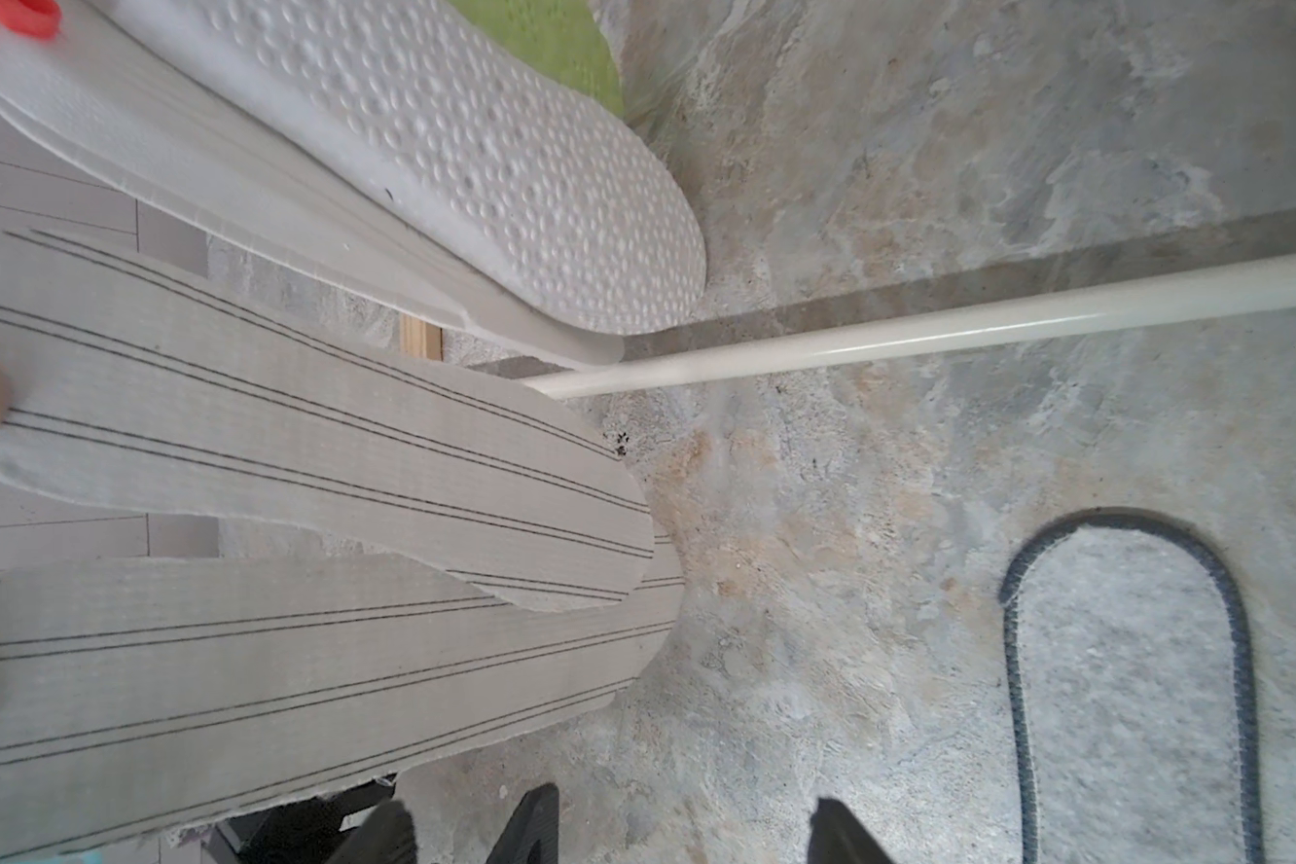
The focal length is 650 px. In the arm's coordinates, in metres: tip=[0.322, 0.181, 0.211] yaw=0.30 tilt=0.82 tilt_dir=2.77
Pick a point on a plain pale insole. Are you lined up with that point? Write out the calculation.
Plain pale insole: pixel (183, 162)
Spot straight below the gripper: (942, 607)
Gap right in the image ~ -0.105 m
Gap up in the image ~ 0.113 m
Image right, in the arm's axes = (cos(yaw), sin(yaw)) = (cos(0.30), sin(0.30)) = (0.955, 0.296)
Image up, in the arm's axes = (-sin(yaw), cos(yaw)) = (-0.296, 0.955)
Move = gap right * image right + gap up * image up = -0.105 * (0.955, 0.296) + 0.113 * (-0.296, 0.955) = (-0.134, 0.077) m
Target = tip + move = (0.322, 0.181) + (-0.134, 0.077) = (0.188, 0.258) m
Distance to move = sqrt((-0.134)**2 + 0.077**2) = 0.155 m
Lined up (within 0.02 m)? 0.155 >= 0.02, so no
